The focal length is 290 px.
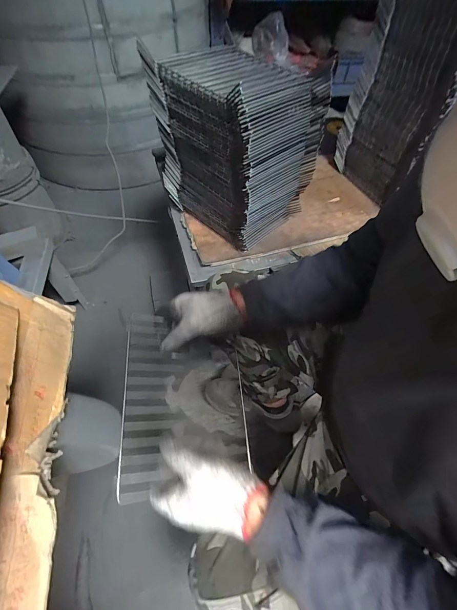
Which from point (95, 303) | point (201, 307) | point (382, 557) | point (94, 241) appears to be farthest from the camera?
point (94, 241)

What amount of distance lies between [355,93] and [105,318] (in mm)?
1150

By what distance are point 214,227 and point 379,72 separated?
0.603 metres

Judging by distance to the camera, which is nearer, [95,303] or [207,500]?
[207,500]

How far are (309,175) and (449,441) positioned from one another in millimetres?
623

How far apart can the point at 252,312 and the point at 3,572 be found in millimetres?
370

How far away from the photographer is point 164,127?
2.078 feet

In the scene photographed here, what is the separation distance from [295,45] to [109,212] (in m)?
1.767

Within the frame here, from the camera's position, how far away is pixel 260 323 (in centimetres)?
48.5

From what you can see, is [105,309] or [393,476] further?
[105,309]

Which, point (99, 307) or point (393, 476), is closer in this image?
point (393, 476)

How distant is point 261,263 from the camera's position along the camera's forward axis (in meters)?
0.733

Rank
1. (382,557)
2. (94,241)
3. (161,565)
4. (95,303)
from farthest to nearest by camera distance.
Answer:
(94,241), (95,303), (161,565), (382,557)

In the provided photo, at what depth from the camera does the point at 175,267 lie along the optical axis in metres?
1.242

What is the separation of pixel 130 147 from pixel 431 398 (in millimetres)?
1605

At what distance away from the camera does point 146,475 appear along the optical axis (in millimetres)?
370

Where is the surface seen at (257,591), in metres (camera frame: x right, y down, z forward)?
(0.041, 0.411, 0.417)

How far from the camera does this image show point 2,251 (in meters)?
0.834

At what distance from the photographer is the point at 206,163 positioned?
2.010 ft

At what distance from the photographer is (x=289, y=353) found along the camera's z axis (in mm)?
586

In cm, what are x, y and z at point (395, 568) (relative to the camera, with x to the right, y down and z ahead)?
(15.9, 25.0, 27.6)

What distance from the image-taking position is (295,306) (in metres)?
0.475

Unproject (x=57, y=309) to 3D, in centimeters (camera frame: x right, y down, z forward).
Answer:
(-19.7, 0.6, 33.6)
